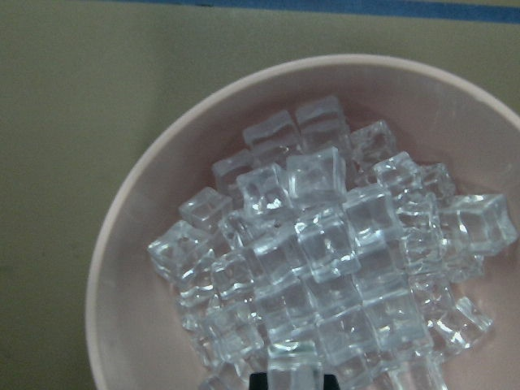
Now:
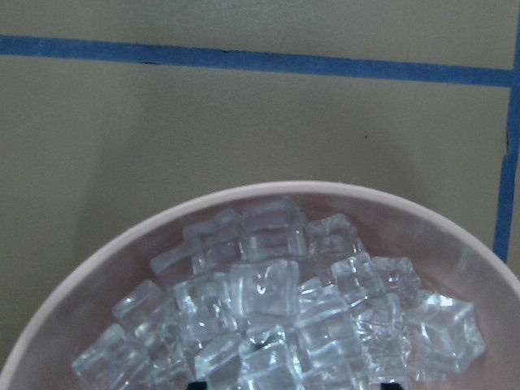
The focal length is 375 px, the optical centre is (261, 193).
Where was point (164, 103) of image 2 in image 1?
[217, 41]
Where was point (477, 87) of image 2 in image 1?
[502, 24]
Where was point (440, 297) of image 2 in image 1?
[474, 196]
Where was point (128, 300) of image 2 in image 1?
[191, 203]
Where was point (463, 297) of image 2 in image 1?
[496, 191]
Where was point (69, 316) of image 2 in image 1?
[153, 187]
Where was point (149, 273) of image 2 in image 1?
[210, 180]
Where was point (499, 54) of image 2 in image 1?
out of view
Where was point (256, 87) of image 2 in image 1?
[299, 26]
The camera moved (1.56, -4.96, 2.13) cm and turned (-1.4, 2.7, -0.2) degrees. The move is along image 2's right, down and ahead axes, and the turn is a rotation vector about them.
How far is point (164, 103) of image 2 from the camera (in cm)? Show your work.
Same point in image 1: (217, 41)
Lens distortion: small
Without the rotation = (217, 41) rotated by (1.4, -2.7, 0.2) degrees = (199, 29)
Disparity in y = 29 - 103 = -74 px
Pixels from centre = 29 - 193 = -164 px
Depth = (focal length * move down - pixels from centre * move ahead) / disparity = (375 * (-4.96) - (-164) * 2.13) / (-74) = (-1860 - (-349.32)) / (-74) = -1510.68 / (-74) = 20.4 cm
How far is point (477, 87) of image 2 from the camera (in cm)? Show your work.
Same point in image 1: (502, 24)
Lens distortion: small
Without the rotation = (502, 24) rotated by (1.4, -2.7, 0.2) degrees = (481, 19)
Disparity in y = 19 - 87 = -68 px
Pixels from centre = 19 - 193 = -174 px
Depth = (focal length * move down - pixels from centre * move ahead) / disparity = (375 * (-4.96) - (-174) * 2.13) / (-68) = (-1860 - (-370.62)) / (-68) = -1489.38 / (-68) = 21.9 cm
